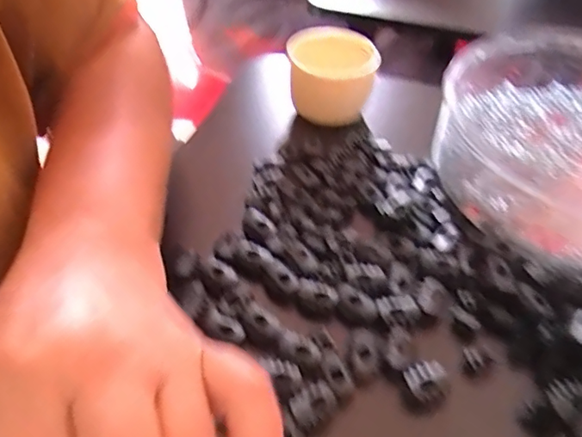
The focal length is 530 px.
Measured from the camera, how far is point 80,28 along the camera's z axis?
0.28m

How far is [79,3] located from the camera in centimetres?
28.0

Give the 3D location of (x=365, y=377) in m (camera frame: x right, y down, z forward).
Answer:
(0.036, 0.077, 0.257)

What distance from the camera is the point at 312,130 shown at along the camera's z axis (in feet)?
1.32

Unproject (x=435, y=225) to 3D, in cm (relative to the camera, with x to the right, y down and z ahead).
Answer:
(8.9, 0.4, 32.5)

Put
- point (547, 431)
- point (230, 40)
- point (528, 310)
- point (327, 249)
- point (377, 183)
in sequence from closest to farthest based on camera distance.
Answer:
point (547, 431), point (528, 310), point (327, 249), point (377, 183), point (230, 40)

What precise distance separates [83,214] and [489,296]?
0.21m

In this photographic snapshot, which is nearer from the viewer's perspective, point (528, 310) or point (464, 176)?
point (528, 310)

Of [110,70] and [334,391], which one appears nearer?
[334,391]

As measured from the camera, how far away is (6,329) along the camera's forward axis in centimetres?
15.6

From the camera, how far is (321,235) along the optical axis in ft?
1.04

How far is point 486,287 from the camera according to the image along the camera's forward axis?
28.7 cm

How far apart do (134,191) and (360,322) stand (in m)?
0.13

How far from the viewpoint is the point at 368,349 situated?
26.2 cm

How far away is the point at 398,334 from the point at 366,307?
0.073 ft

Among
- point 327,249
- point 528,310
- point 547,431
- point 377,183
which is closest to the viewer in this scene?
point 547,431

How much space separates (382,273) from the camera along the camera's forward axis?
0.30 meters

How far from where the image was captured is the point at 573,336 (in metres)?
0.26

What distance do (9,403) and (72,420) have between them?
0.02 m

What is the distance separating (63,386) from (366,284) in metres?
0.18

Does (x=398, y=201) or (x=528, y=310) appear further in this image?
(x=398, y=201)

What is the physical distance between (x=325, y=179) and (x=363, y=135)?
59mm

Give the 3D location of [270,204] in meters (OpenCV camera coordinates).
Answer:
(-0.013, -0.009, 0.336)
